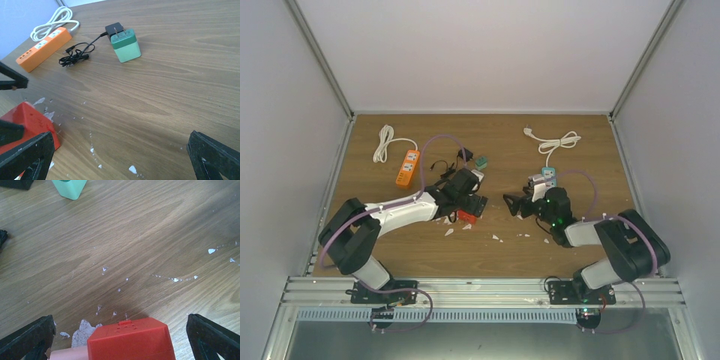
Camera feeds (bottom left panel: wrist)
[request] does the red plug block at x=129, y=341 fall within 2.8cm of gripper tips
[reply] Yep
